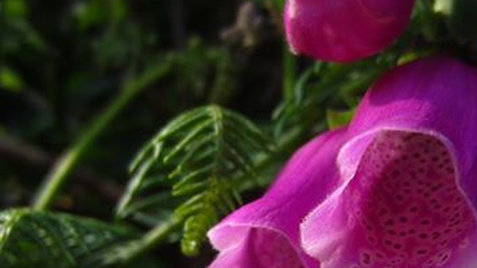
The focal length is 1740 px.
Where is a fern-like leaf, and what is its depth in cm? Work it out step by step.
Pixel: (194, 171)
Opposite edges: (139, 220), (251, 121)
Size in pixels = √((251 - 139)² + (220 - 121)²) = 149 px
Real size ≈ 2.3 cm
Depth = focal length · real size / size in pixels = 1740 · 2.3 / 149 = 26.9 cm
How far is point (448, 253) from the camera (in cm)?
23.6
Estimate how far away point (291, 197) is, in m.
0.24
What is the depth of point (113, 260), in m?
0.30
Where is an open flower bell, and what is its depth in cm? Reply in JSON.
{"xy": [407, 208], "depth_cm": 24.8}
